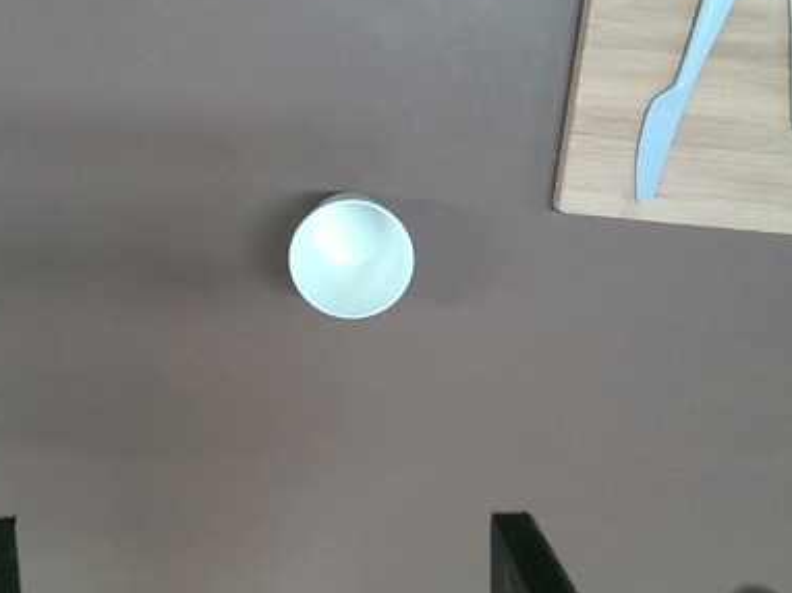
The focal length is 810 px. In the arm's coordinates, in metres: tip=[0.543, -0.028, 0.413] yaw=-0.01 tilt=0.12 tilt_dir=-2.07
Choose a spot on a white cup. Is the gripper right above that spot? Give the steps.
White cup: at (351, 251)
Spot straight below the gripper: (314, 210)
Error right in the picture ≈ 0.023 m
Error up in the picture ≈ -0.039 m
Picture right, in the arm's axes = (cos(yaw), sin(yaw)) = (cos(-0.01), sin(-0.01)) = (1.000, -0.010)
Picture up, in the arm's axes = (-sin(yaw), cos(yaw)) = (0.010, 1.000)
Move = error right · picture right + error up · picture up = 0.023 · (1.000, -0.010) + (-0.039) · (0.010, 1.000) = (0.023, -0.039) m
Goal = tip + move = (0.543, -0.028) + (0.023, -0.039) = (0.566, -0.067) m
Distance to move = √(0.023² + (-0.039)²) = 0.045 m
Lined up (within 0.02 m)? 0.045 ≥ 0.02, so no
